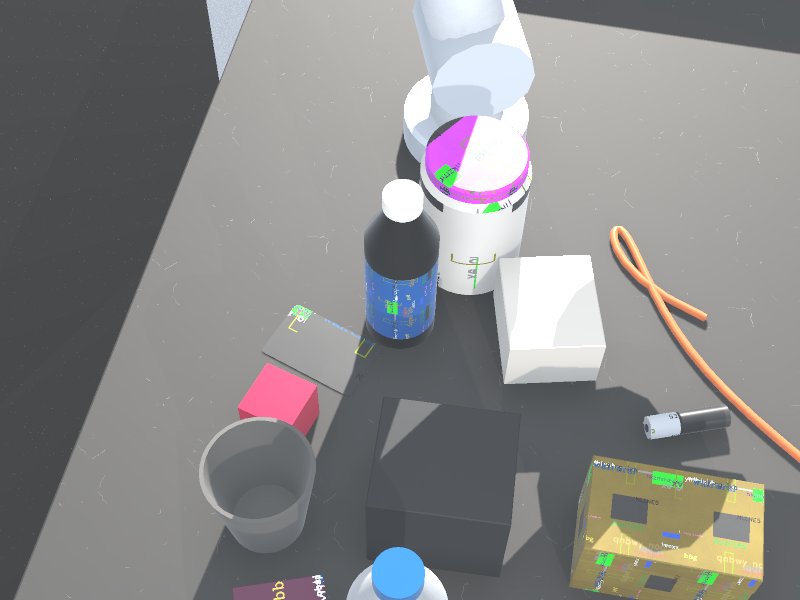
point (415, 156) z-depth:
1.067 m
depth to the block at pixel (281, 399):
0.882 m
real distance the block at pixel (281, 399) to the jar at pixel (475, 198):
0.212 m
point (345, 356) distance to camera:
0.954 m
